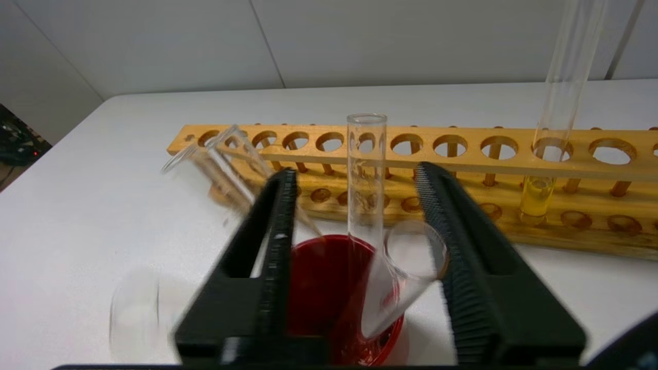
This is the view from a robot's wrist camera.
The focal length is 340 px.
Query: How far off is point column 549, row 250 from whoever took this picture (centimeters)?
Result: About 25.0 cm
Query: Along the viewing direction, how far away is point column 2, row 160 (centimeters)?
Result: About 245.1 cm
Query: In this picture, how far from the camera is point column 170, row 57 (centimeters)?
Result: About 53.6 cm
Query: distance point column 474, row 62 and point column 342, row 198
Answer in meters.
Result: About 0.232 m
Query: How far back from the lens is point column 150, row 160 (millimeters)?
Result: About 473 mm
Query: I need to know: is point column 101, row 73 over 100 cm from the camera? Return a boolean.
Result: False
